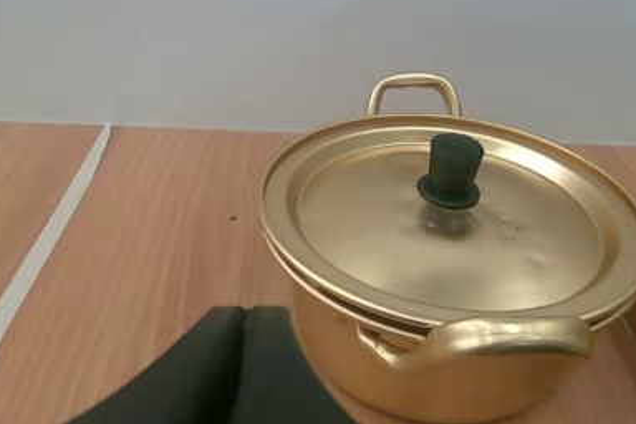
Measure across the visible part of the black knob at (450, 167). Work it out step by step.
True size ≈ 3.2 cm
Edge pixels: (447, 207), (453, 133)
Size in pixels = √((453 - 447)² + (207 - 133)²) = 74 px
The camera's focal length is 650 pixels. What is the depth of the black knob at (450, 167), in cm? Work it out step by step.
Distance = focal length · true size / size in pixels = 650 · 3.2 / 74 = 28.1 cm
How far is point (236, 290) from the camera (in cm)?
33.9
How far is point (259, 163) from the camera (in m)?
0.457
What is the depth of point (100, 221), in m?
0.386
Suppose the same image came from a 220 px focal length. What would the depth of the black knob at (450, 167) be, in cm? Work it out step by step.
Distance = focal length · true size / size in pixels = 220 · 3.2 / 74 = 9.5 cm
